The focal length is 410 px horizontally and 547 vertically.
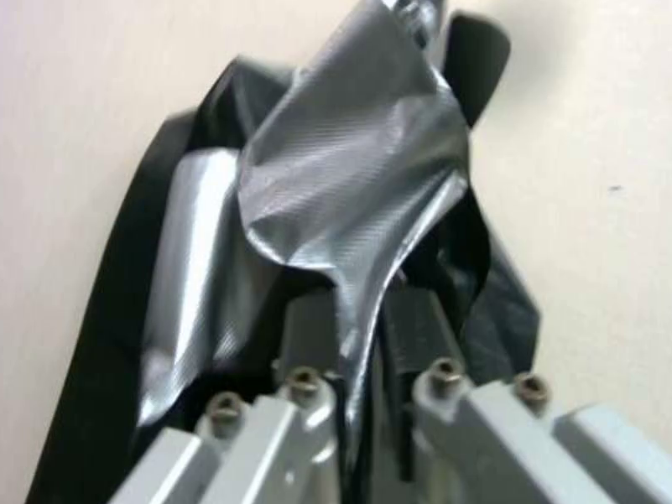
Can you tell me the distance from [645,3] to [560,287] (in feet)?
0.525

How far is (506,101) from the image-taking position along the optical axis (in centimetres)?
29.2

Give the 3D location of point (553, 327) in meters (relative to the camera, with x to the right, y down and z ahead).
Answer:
(0.145, 0.038, 0.276)

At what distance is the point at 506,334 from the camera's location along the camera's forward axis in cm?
24.9

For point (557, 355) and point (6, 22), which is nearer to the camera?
point (557, 355)

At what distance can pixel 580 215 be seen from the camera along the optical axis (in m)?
0.280

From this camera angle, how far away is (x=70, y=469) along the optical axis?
28.3 cm

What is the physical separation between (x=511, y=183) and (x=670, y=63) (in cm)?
12.1

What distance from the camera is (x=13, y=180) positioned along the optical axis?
339 mm

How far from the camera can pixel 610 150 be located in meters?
0.281

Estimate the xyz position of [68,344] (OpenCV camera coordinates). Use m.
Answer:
(-0.214, 0.055, 0.320)

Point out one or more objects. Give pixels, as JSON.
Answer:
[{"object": "trash bag", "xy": [351, 171]}]

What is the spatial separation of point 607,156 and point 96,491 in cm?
39.3

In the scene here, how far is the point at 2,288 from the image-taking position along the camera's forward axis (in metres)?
0.331

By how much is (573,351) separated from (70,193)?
0.390 m

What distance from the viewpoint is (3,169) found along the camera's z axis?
0.341 metres
